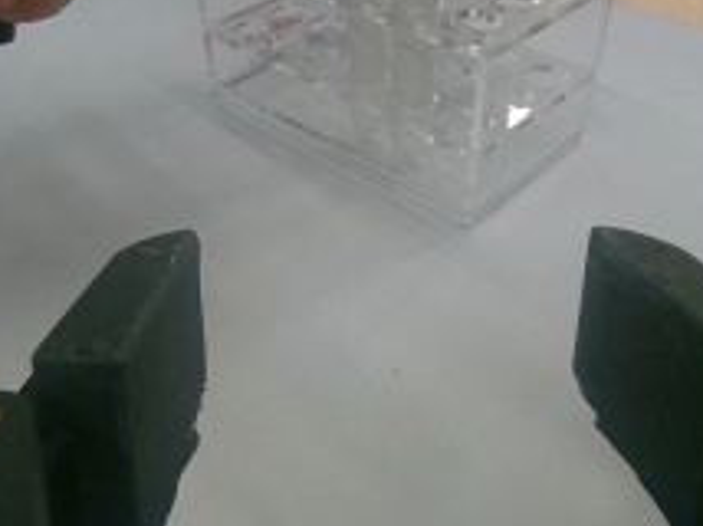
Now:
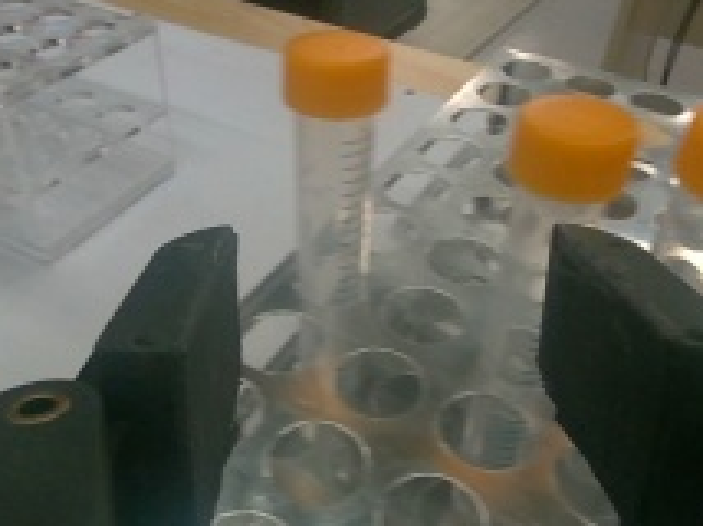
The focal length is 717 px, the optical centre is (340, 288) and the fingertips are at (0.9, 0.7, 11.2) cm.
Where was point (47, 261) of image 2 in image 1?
[467, 226]
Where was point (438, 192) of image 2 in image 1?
out of view
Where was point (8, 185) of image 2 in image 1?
[432, 140]
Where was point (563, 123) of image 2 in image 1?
out of view
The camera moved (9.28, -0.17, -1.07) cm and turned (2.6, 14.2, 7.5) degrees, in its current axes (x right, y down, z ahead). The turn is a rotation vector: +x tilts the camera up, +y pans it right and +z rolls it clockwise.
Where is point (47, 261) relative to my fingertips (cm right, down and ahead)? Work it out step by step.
In image 1: (467, 226)
Lens distortion: small
Without the rotation = (467, 226) rotated by (-2.6, -14.2, -7.5) degrees = (281, 255)
Parallax in x = 281 - 47 = 234 px
Pixels from centre = 281 - 340 = -59 px
Depth = (focal length * move right - pixels from centre * move ahead) / parallax = (717 * 9.28 - (-59) * (-1.07)) / 234 = (6653.76 - 63.13) / 234 = 6590.63 / 234 = 28.2 cm
Right of the camera = (x - centre x) * depth / focal length = (47 - 340) * 28.2 / 717 = -11.5 cm
Down from the camera = (y - centre y) * depth / focal length = (261 - 288) * 28.2 / 717 = -1.1 cm
Offset = (right, down, depth) - fingertips = (-11.5, -1.1, 28.2) - (0.9, 0.7, 11.2) = (-12.4, -1.8, 17.0) cm
Is that point where the fingertips would close? no
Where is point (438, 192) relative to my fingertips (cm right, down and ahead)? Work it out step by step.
In image 1: out of view, so can't triangulate
Estimated depth ≈ 20.2 cm
Right of the camera = (x - centre x) * depth / focal length = (438 - 340) * 20.2 / 717 = 2.8 cm
Down from the camera = (y - centre y) * depth / focal length = (192 - 288) * 20.2 / 717 = -2.7 cm
Offset = (right, down, depth) - fingertips = (2.8, -2.7, 20.2) - (0.9, 0.7, 11.2) = (1.9, -3.4, 9.0) cm
Is that point where the fingertips would close? no
